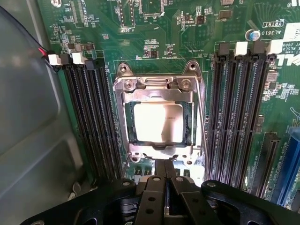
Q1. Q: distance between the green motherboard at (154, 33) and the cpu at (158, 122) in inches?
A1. 2.9 in

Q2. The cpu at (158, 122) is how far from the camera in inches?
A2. 6.5 in

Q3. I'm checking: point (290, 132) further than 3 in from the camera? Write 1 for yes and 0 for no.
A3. 1

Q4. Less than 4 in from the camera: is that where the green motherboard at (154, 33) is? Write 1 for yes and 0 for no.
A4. 0

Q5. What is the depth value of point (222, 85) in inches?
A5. 5.7 in

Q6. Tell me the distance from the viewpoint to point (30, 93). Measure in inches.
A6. 5.6 in

